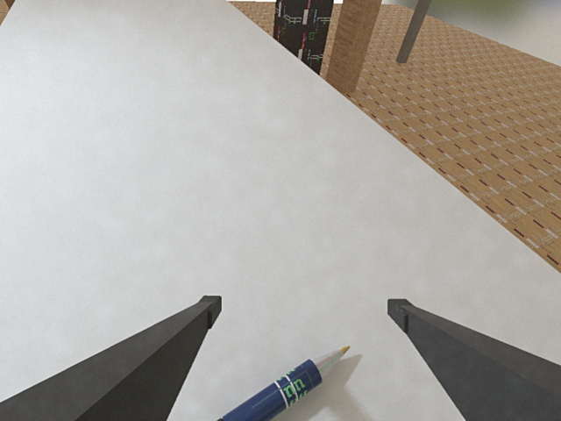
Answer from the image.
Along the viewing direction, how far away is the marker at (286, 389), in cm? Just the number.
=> 16.0
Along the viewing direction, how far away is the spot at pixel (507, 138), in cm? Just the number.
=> 188.7
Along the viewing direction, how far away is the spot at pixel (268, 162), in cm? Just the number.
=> 32.8
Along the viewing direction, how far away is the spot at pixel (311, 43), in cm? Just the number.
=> 124.8
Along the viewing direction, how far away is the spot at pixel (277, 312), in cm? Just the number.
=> 20.6
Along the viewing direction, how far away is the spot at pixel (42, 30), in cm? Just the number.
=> 53.8
